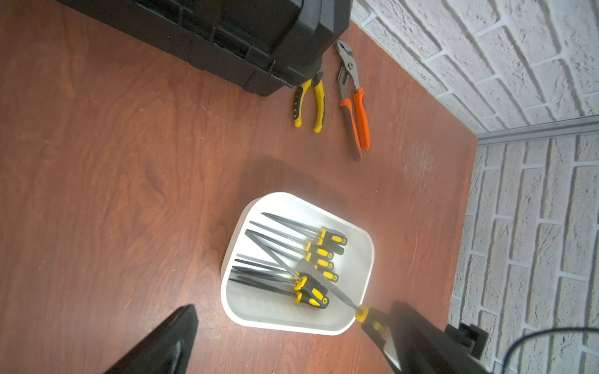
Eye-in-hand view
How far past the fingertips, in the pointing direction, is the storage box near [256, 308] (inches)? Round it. Close to 5 inches.
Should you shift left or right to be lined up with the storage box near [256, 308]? Left, that's it.
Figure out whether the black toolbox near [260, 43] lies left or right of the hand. My answer: left.
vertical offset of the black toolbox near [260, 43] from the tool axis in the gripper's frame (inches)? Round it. Move 5 inches up.
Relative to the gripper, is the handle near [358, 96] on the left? no
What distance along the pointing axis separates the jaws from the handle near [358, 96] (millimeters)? Estimated 374 millimeters.
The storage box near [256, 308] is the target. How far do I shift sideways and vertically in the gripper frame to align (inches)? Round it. Shift 2 inches left and 7 inches down.
